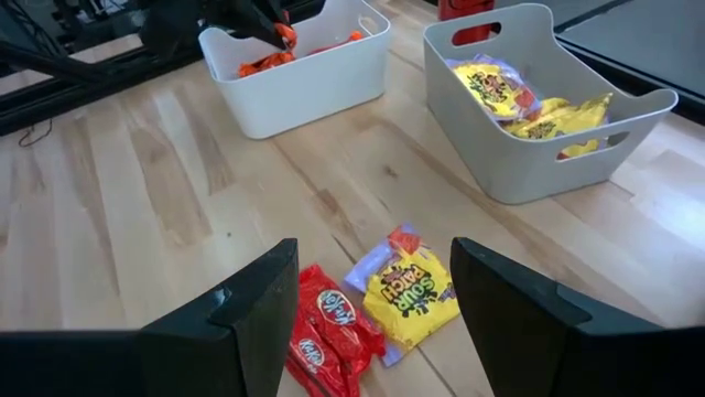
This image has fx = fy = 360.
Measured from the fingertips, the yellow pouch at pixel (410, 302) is 0.159 meters away.
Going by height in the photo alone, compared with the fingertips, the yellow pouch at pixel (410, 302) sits lower.
